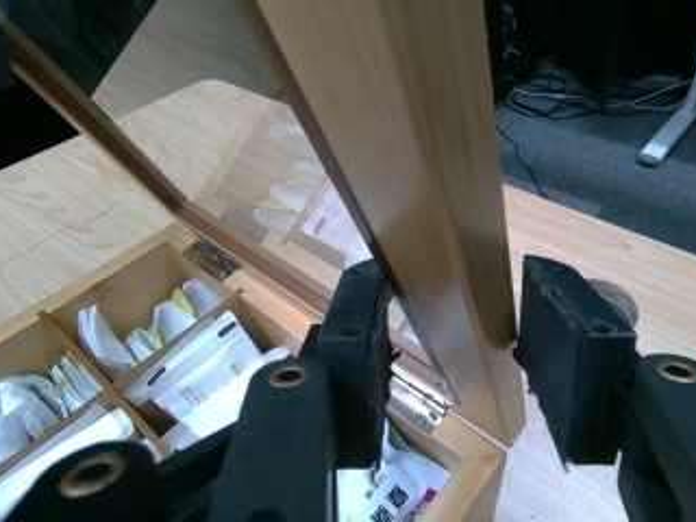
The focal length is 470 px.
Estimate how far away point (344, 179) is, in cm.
9.0
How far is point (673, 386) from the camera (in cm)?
6.3
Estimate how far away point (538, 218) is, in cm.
37.9
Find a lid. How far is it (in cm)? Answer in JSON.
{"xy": [344, 179], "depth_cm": 9.0}
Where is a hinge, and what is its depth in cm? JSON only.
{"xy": [418, 405], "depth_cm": 19.1}
